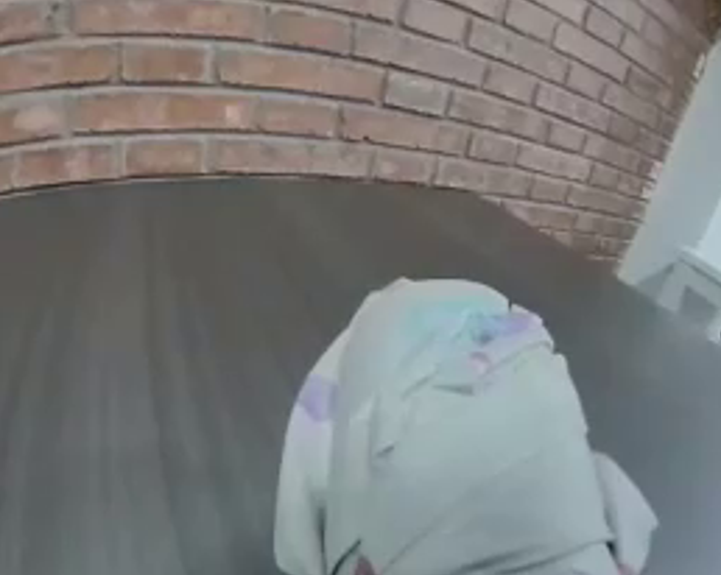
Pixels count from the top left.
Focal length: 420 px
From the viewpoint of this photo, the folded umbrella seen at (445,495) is 0.085 m away.
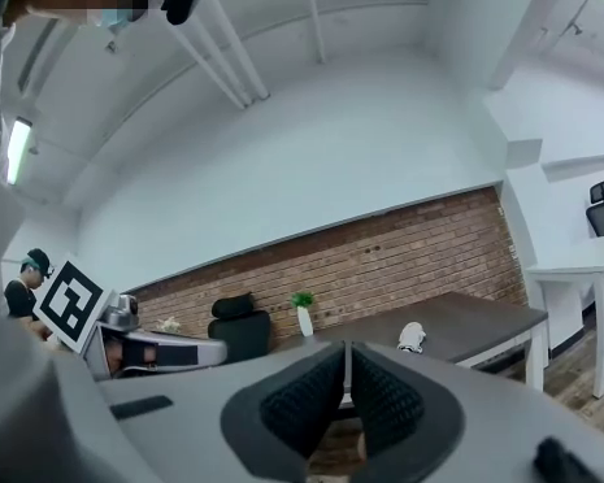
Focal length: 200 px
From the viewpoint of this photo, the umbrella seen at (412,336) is 0.575 m away.
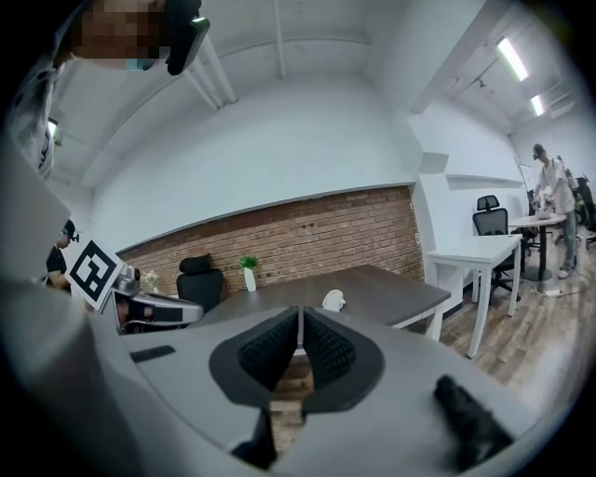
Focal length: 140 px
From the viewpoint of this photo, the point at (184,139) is 1.178 m away.
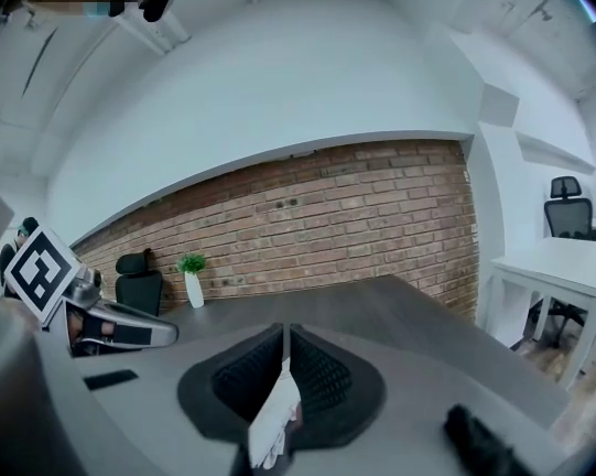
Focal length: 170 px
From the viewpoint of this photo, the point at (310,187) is 0.829 m away.
